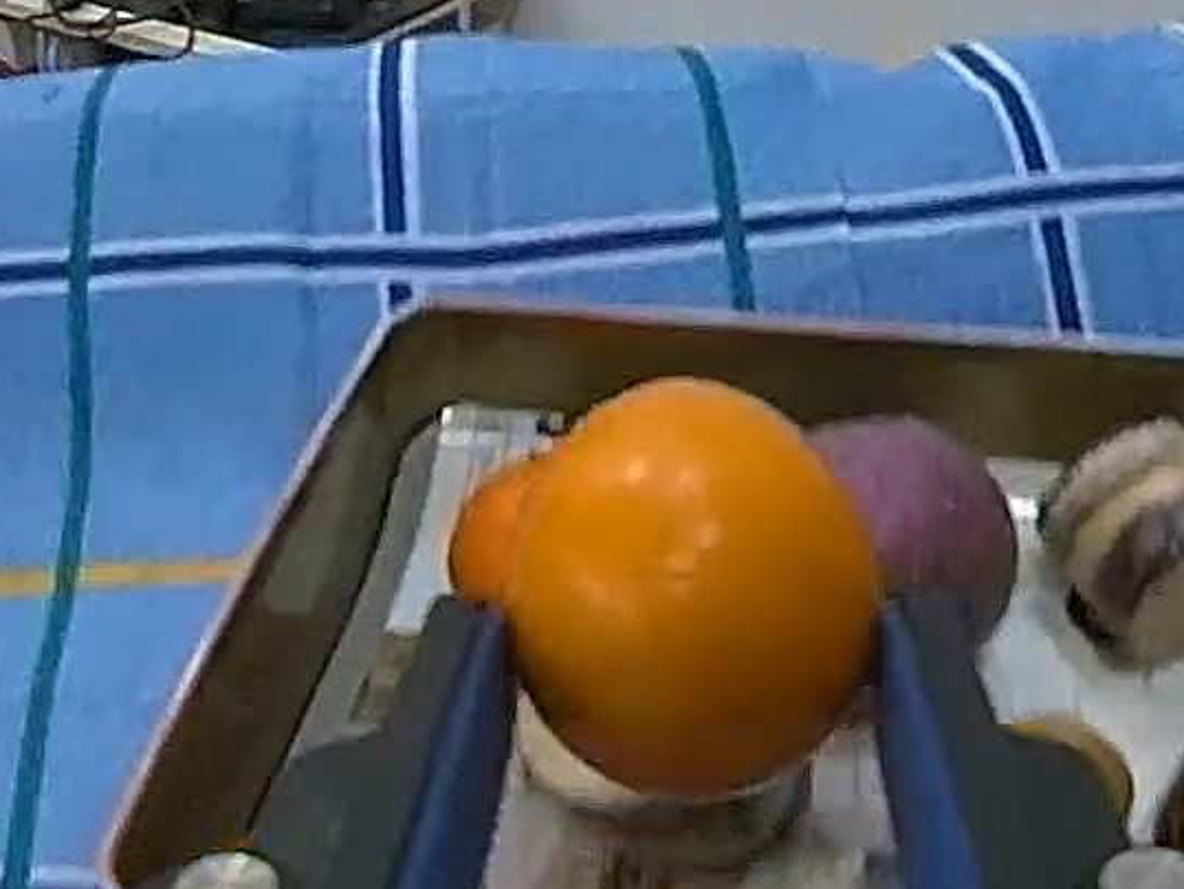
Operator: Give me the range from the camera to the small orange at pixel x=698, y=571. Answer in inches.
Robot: 4.4 in or so.
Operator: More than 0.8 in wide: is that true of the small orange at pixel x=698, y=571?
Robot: Yep
